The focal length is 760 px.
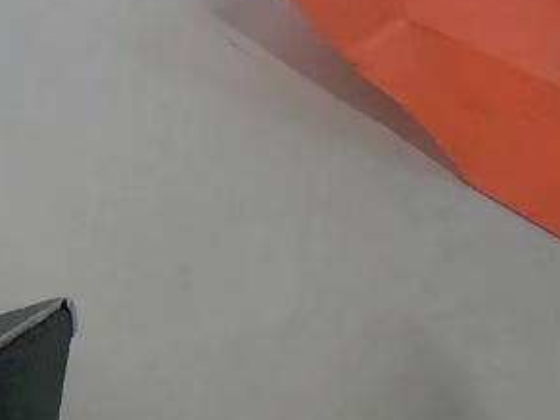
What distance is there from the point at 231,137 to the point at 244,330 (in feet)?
0.14

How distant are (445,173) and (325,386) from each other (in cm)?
5.6

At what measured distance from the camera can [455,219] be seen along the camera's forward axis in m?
0.15

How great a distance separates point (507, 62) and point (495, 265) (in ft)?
0.16

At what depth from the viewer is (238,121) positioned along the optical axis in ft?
0.52

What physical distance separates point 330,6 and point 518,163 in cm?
5.3

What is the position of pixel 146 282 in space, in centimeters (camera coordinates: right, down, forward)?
(-2.4, 1.3, 13.4)

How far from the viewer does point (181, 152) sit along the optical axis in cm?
15.1

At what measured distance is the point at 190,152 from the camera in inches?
5.93

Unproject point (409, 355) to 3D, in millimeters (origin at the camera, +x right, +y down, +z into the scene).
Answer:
(23, 26, 132)

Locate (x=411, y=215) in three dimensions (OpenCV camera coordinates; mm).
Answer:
(26, 1, 151)

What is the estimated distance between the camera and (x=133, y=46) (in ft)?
0.55

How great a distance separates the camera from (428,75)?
0.17 metres

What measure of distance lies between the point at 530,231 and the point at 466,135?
2.5 centimetres

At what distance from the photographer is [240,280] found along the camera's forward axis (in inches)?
5.39

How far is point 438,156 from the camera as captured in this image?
0.16 m

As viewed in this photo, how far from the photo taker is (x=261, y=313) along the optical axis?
0.13m

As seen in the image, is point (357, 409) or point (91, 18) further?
point (91, 18)

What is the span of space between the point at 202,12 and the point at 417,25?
0.159 feet
